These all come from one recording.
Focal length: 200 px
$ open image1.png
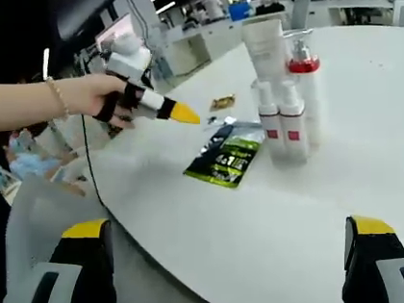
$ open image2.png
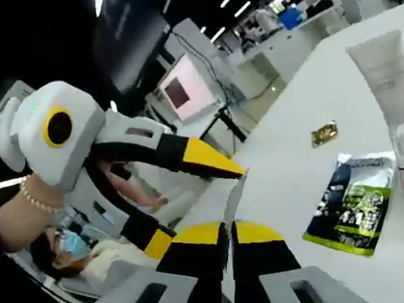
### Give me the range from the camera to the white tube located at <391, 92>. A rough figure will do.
Approx. 12 cm.

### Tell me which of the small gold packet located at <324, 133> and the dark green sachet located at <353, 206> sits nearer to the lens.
The dark green sachet.

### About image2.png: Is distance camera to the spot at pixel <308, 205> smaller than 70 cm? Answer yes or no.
Yes.

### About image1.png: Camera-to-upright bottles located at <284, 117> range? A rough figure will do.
Approx. 23 cm.

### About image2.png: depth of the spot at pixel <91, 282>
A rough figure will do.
Approx. 51 cm.

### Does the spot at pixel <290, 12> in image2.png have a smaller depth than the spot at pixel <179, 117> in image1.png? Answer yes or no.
No.

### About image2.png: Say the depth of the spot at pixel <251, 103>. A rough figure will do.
Approx. 376 cm.

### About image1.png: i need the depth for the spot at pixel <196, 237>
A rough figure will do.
Approx. 25 cm.

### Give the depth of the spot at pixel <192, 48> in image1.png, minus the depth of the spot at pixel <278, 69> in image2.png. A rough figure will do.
85 cm.

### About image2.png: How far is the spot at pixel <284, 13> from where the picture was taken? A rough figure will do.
Approx. 212 cm.

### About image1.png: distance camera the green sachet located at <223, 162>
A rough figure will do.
Approx. 33 cm.

